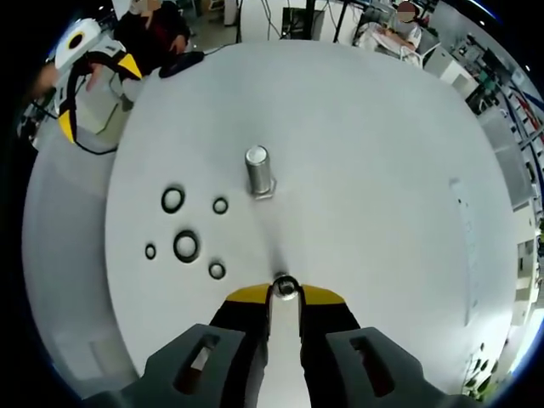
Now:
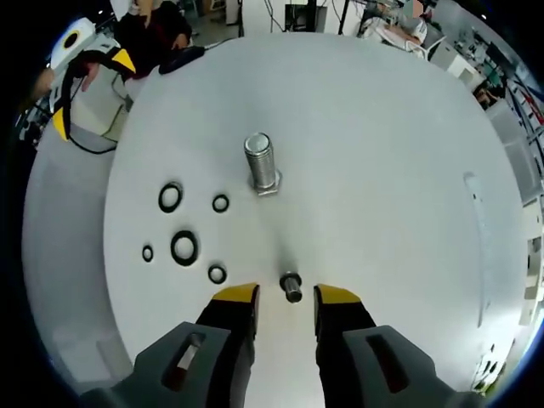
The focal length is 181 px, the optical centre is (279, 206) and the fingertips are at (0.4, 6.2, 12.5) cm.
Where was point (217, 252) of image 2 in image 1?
[216, 250]
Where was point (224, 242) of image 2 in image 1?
[223, 242]
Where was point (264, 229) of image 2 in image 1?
[260, 230]
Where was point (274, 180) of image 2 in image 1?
[269, 186]
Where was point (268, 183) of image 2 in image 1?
[264, 188]
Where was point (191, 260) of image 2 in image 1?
[193, 258]
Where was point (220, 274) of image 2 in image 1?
[219, 270]
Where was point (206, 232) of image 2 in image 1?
[207, 232]
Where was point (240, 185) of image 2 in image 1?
[238, 190]
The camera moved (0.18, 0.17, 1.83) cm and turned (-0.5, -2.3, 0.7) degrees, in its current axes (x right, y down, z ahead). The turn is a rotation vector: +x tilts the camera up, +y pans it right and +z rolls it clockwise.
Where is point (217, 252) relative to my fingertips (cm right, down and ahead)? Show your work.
In image 1: (216, 250)
Lens distortion: small
With the camera's turn undone = (216, 250) rotated by (0.5, 2.3, -0.7) degrees = (225, 248)
Parallax in x = 225 − 217 = 8 px, too small to triangulate
Depth by eye ≈ 15.9 cm
Right of the camera ≈ -5.9 cm
Down from the camera ≈ 4.3 cm
Offset = (right, down, depth) − fingertips = (-5.9, 4.3, 15.9) − (0.4, 6.2, 12.5) = (-6.3, -1.9, 3.4) cm
Would closing now pinch that exact spot? no
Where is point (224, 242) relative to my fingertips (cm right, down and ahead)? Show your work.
In image 1: (223, 242)
Lens distortion: small
With the camera's turn undone = (223, 242) rotated by (0.5, 2.3, -0.7) degrees = (231, 241)
Parallax in x = 231 − 224 = 7 px, too small to triangulate
Depth by eye ≈ 16.2 cm
Right of the camera ≈ -5.1 cm
Down from the camera ≈ 3.4 cm
Offset = (right, down, depth) − fingertips = (-5.1, 3.4, 16.2) − (0.4, 6.2, 12.5) = (-5.5, -2.8, 3.7) cm
Would closing now pinch that exact spot? no
